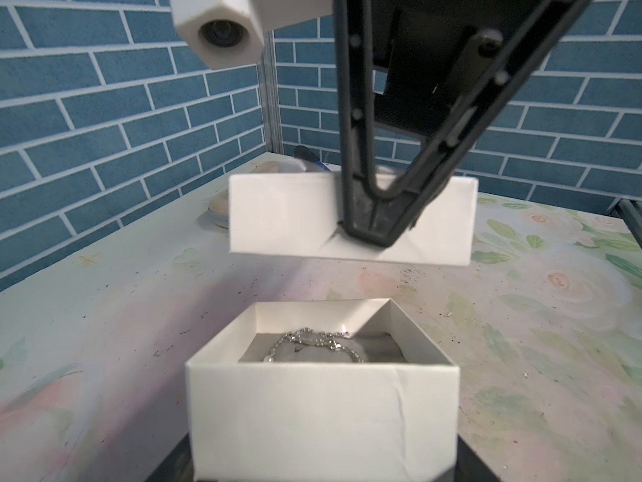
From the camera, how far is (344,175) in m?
0.077

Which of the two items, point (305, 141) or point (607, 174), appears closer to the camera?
point (607, 174)

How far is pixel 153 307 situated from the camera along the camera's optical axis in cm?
29.5

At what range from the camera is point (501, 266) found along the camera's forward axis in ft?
1.164

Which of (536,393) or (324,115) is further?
(324,115)

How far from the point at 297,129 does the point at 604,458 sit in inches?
28.23

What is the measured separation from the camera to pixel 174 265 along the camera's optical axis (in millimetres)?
351

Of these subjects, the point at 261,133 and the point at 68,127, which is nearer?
the point at 68,127

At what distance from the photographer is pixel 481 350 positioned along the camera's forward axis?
0.839 ft

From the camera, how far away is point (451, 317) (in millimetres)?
288

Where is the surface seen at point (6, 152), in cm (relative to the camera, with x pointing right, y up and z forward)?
(-37.7, 10.0, 32.8)

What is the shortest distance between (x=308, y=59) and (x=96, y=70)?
1.295 ft

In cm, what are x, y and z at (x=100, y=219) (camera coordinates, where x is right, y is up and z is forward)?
(-35.1, 3.1, 43.1)

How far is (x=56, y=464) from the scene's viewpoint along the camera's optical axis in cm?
18.2

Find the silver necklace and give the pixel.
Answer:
(314, 342)

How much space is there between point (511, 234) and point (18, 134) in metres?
0.672

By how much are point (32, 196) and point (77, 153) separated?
0.252ft

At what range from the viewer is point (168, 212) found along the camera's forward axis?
45.4cm
